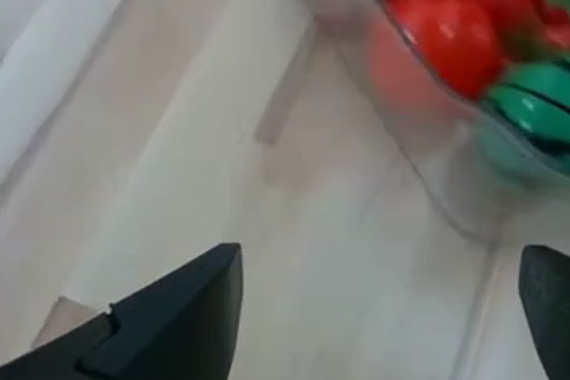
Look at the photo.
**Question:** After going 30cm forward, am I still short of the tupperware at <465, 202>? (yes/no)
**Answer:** No.

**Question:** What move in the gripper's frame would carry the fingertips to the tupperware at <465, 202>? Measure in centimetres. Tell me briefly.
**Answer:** Move the gripper 5.0cm to the right, 4.4cm down and 13.5cm forward.

